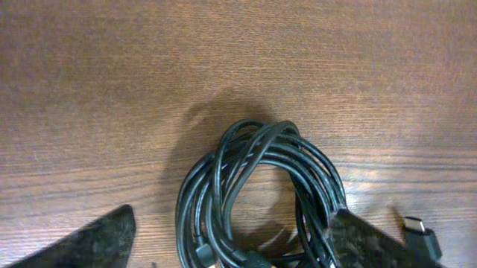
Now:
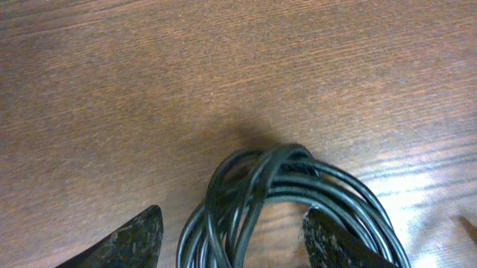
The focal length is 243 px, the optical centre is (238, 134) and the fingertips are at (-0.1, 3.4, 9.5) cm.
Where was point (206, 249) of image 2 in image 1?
[206, 188]
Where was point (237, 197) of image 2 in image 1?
[240, 152]
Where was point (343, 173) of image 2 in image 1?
[320, 153]
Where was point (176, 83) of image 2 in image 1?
[204, 56]
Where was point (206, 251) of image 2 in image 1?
[206, 190]
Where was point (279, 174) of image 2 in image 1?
[275, 142]
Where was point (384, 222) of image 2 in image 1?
[340, 193]
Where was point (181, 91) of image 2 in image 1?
[207, 64]
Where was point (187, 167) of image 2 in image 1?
[199, 126]
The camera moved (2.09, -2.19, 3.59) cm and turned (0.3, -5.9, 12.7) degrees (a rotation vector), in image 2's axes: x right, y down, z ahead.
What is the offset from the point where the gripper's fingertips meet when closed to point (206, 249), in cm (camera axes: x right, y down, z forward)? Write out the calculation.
In image 1: (206, 188)
Lens distortion: small
Corrected for the turn = (206, 188) rotated by (-0.3, 5.9, -12.7) degrees = (244, 192)
Disparity in y = 192 - 249 = -57 px
Pixels from centre = 192 - 134 = 58 px
Depth = (focal length × move down - pixels from centre × move ahead) / disparity = (243 × (-2.19) - 58 × 3.59) / (-57) = (-532.17 - 208.22) / (-57) = -740.39 / (-57) = 13.0 cm
Right of the camera = (x - centre x) × depth / focal length = (206 - 238) × 13.0 / 243 = -1.7 cm
Down from the camera = (y - centre y) × depth / focal length = (249 - 134) × 13.0 / 243 = 6.2 cm
Offset = (right, down, depth) - fingertips = (-1.7, 6.2, 13.0) - (-0.1, 3.4, 9.5) = (-1.6, 2.8, 3.5) cm
Between the fingers? no
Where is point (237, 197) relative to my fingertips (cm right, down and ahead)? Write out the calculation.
In image 1: (240, 152)
Lens distortion: small
Corrected for the turn = (240, 152) rotated by (-0.3, 5.9, -12.7) degrees = (269, 150)
Disparity in y = 150 - 197 = -47 px
Pixels from centre = 150 - 134 = 16 px
Depth = (focal length × move down - pixels from centre × move ahead) / disparity = (243 × (-2.19) - 16 × 3.59) / (-47) = (-532.17 - 57.44) / (-47) = -589.61 / (-47) = 12.5 cm
Right of the camera = (x - centre x) × depth / focal length = (237 - 238) × 12.5 / 243 = -0.1 cm
Down from the camera = (y - centre y) × depth / focal length = (197 - 134) × 12.5 / 243 = 3.2 cm
Offset = (right, down, depth) - fingertips = (-0.1, 3.2, 12.5) - (-0.1, 3.4, 9.5) = (0.0, -0.2, 3.0) cm
Between the fingers? no
